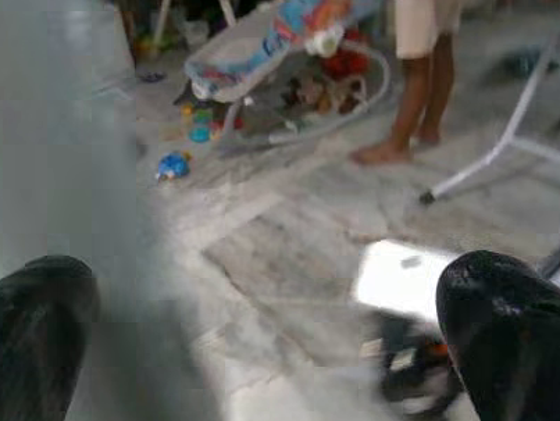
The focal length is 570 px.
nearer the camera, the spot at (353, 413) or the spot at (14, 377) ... the spot at (14, 377)
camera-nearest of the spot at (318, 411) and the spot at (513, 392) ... the spot at (513, 392)
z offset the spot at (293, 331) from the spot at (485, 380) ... 1.105 m
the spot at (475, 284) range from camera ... 0.094 m
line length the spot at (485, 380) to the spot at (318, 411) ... 1.007 m
